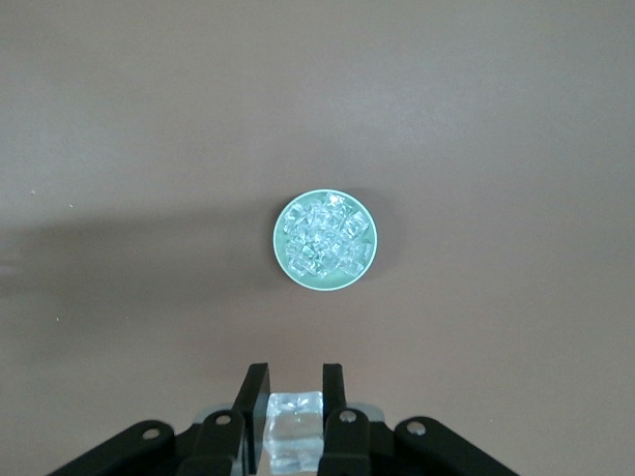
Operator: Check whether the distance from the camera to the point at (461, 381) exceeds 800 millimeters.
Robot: No.
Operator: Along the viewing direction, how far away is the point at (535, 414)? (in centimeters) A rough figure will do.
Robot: Somewhere near 62 centimeters.
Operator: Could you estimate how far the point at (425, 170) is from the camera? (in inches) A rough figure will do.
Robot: 22 inches or so.
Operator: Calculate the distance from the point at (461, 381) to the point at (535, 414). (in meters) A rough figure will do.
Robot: Somewhere around 0.13 meters.
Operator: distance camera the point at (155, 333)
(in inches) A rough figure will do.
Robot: The depth is 24 inches.
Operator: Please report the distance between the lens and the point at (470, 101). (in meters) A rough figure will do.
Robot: Depth: 0.53 meters.
